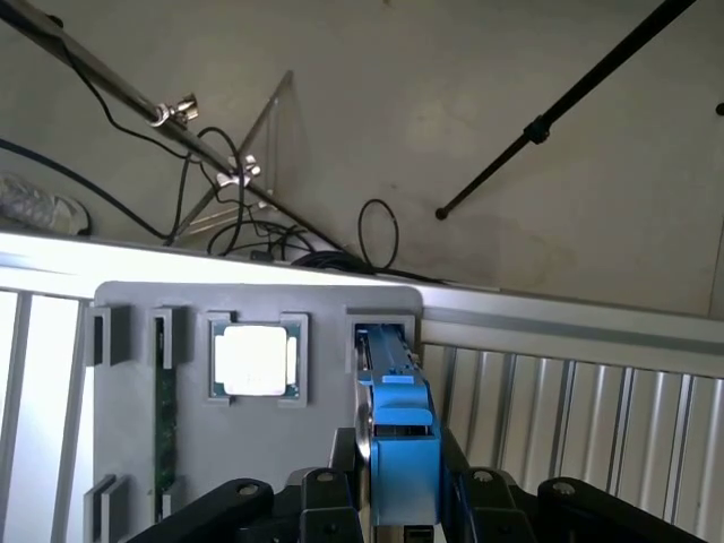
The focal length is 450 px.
measured depth of the point at (46, 148) (mm) = 1116
the point at (115, 85) observed depth (mm) = 370
square silver processor chip (x, y) = (257, 360)
pixel of the green memory stick = (165, 430)
pixel of the grey holder = (322, 375)
